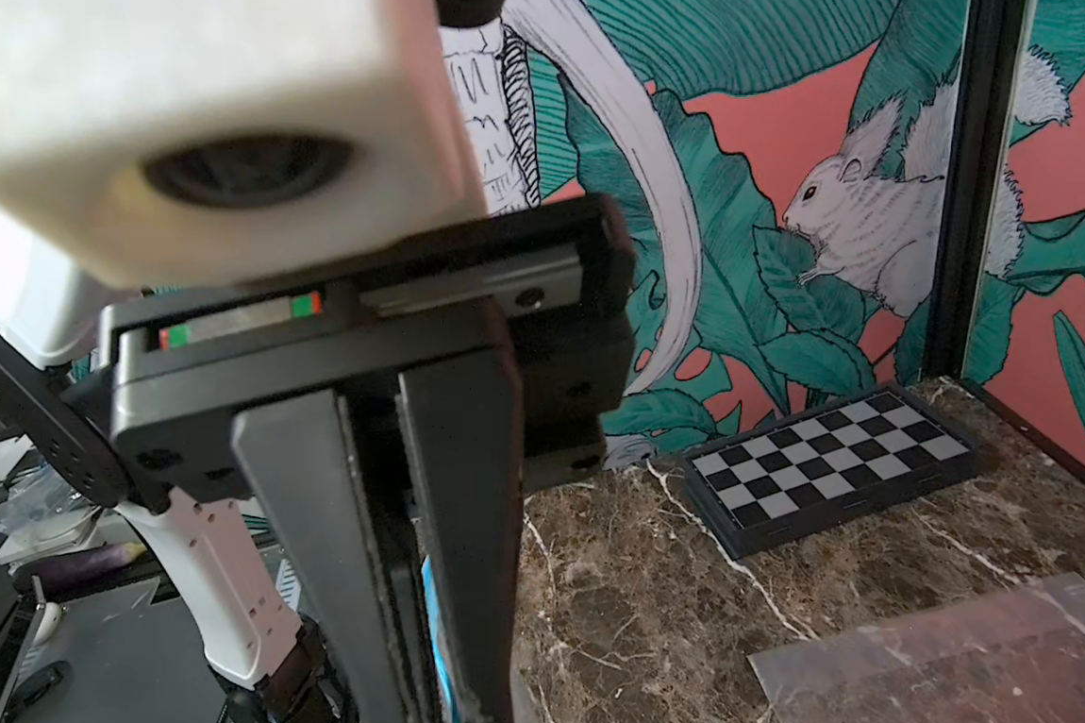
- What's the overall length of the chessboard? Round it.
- 10 in end to end.
